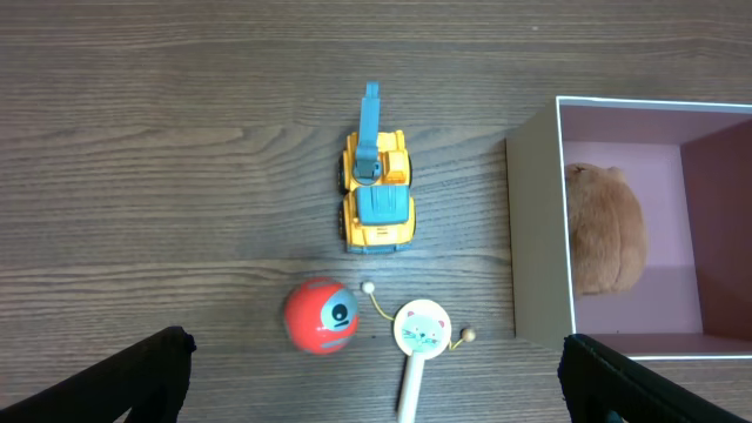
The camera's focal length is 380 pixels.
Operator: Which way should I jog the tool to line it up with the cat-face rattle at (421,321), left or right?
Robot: right
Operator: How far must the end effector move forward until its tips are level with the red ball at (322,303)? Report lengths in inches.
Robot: 6.0
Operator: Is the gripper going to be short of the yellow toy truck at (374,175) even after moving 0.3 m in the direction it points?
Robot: No
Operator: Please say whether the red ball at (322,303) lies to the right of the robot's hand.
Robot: No
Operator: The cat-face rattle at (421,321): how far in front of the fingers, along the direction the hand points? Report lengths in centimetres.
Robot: 18.5
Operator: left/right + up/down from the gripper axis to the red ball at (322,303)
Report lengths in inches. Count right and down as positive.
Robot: [-1.6, 4.4]
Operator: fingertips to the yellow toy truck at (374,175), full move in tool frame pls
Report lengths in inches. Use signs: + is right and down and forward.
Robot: [-0.1, 1.2, 7.8]
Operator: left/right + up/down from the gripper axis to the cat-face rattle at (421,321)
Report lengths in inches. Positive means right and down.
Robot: [1.5, 6.2]
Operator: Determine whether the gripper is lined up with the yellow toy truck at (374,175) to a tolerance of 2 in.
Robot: Yes
